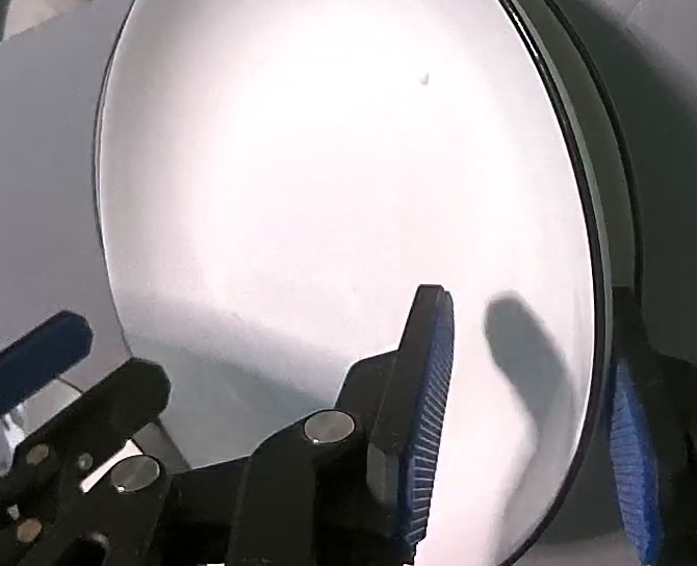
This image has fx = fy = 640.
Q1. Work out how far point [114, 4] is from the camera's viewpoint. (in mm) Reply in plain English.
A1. The depth is 227 millimeters.

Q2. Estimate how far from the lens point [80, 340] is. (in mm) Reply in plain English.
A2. About 212 millimeters.

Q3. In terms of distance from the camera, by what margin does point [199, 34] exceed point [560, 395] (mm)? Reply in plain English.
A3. 42 millimeters behind.

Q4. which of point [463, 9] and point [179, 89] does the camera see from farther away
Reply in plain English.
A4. Point [179, 89] is farther.

